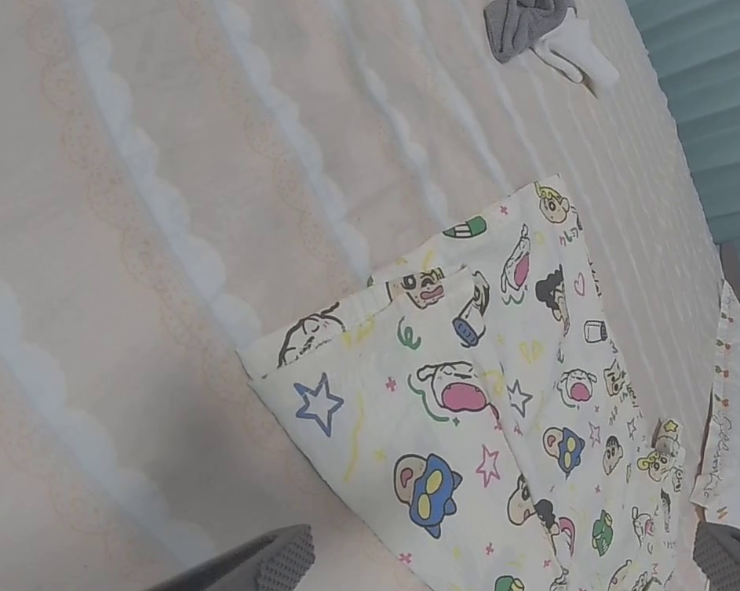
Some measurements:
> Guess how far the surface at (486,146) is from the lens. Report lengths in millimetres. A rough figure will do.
311
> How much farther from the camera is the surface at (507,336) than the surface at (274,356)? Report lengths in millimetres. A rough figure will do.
101
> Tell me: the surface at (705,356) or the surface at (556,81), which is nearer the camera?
surface at (556,81)
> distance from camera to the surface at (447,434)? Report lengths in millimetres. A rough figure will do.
223
